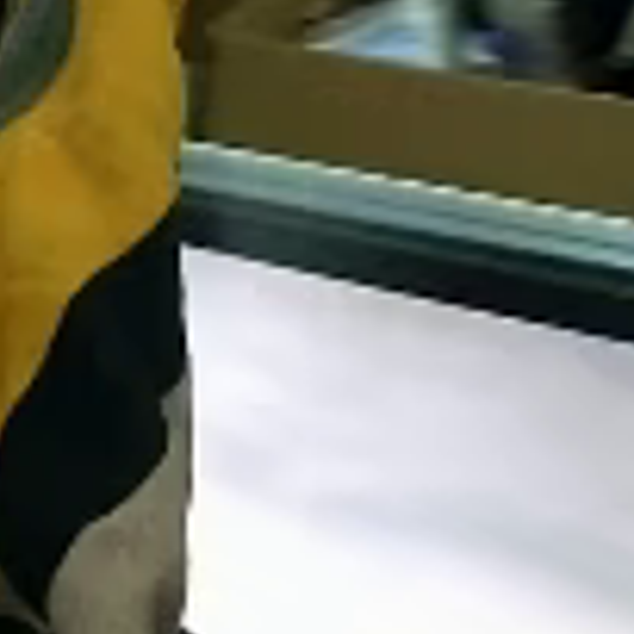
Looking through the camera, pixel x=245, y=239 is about 42.9 inches away.
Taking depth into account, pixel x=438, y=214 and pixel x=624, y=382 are 8.5 inches apart.
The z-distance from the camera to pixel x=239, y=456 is 34.5 inches.
